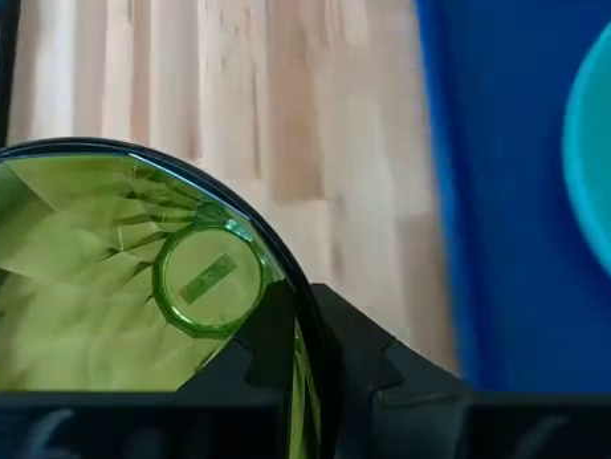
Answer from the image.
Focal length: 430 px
The depth of pixel (x=528, y=364) is 10.3 inches.
The depth of pixel (x=550, y=59) is 11.8 inches.
The depth of pixel (x=383, y=124) is 12.2 inches.
The depth of pixel (x=423, y=199) is 11.6 inches.
The depth of pixel (x=165, y=139) is 13.2 inches.
The depth of pixel (x=488, y=35) is 12.2 inches.
Measured point to point, pixel (x=550, y=59) and pixel (x=165, y=139) are 11.1 inches apart.
